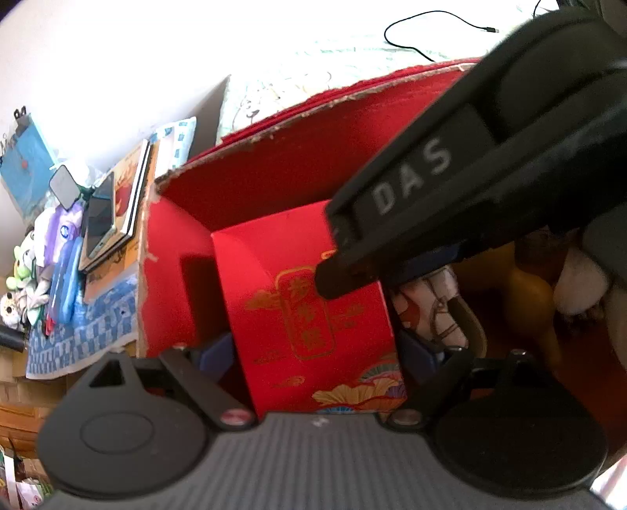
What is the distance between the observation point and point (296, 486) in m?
0.039

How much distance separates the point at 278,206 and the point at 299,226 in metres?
0.064

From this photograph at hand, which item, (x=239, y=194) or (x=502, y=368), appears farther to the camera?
(x=239, y=194)

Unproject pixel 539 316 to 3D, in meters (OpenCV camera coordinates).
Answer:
(0.138, 0.036, 0.146)

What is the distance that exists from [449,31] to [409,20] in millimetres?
90

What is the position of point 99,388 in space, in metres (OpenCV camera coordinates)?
(-0.061, 0.035, 0.056)

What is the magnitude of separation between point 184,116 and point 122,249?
0.350 meters

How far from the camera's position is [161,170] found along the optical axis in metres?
0.389

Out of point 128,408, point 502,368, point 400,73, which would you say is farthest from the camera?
point 400,73

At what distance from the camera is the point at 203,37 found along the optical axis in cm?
38.6

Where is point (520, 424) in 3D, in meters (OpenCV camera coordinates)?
(0.045, 0.037, 0.047)

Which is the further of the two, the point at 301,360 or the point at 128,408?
the point at 301,360

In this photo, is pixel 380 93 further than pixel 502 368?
Yes

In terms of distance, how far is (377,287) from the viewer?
134 mm

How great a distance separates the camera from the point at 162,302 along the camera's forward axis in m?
0.129

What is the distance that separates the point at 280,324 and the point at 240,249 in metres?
0.042

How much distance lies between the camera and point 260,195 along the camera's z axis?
0.597ft

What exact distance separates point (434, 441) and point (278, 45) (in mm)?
602

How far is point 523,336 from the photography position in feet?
0.523

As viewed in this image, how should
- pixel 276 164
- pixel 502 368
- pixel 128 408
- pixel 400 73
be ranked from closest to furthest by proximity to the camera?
pixel 128 408 → pixel 502 368 → pixel 400 73 → pixel 276 164

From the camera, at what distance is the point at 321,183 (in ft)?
0.610

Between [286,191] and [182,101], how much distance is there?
0.499 m

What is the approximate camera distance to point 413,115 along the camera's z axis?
148 mm
